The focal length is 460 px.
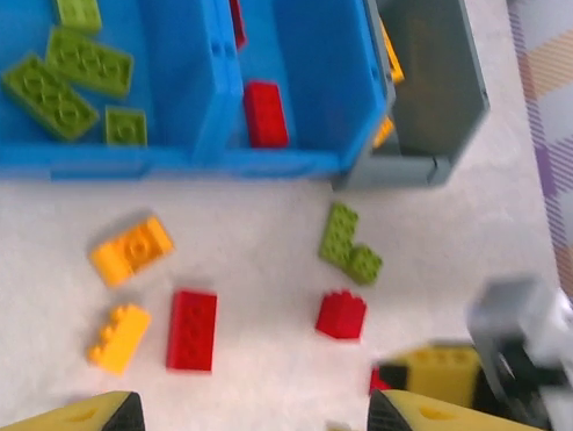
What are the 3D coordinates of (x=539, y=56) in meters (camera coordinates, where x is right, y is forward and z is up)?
(0.443, 0.846, 0.278)

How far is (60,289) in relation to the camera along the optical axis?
0.322 meters

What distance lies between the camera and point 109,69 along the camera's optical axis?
362mm

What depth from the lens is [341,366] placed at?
0.449 meters

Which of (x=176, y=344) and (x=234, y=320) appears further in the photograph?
(x=234, y=320)

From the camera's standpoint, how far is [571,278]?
2.555 feet

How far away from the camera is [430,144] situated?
533 millimetres

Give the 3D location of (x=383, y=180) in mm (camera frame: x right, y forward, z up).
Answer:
(97, 473, 35)

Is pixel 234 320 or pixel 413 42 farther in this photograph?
pixel 413 42

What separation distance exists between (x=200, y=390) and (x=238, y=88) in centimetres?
23.8

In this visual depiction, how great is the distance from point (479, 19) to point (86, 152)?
2.276 feet

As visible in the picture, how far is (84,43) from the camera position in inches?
13.74

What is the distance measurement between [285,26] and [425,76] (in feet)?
0.555

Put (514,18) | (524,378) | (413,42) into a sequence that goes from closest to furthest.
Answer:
(524,378) < (413,42) < (514,18)

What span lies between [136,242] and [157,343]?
0.083m

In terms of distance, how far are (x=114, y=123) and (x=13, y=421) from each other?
226mm

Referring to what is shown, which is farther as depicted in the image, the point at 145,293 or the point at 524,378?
the point at 145,293

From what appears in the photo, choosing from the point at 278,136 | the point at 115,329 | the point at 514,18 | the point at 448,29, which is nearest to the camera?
the point at 115,329

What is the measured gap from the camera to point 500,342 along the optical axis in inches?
7.23

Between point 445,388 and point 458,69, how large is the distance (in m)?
0.357

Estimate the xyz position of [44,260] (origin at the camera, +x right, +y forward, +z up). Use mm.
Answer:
(-178, 321, -33)

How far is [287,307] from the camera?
430mm

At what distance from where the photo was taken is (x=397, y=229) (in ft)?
1.774
